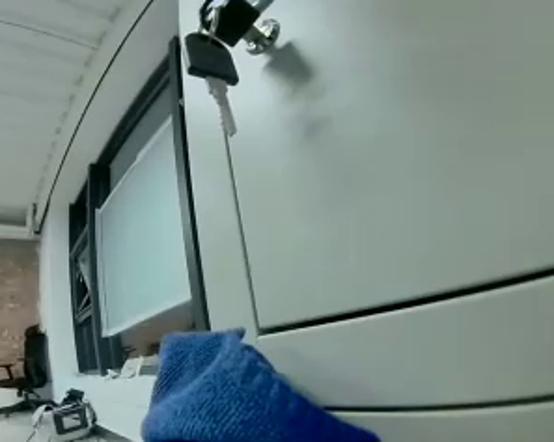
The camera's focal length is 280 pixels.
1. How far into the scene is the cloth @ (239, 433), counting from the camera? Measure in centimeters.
~6.1 cm
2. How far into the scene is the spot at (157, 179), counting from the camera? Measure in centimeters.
~186.7 cm
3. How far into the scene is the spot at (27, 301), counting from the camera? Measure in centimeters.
~302.9 cm
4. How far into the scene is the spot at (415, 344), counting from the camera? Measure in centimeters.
~7.2 cm
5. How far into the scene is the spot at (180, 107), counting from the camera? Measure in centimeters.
~167.4 cm
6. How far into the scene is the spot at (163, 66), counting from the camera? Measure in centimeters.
~212.1 cm
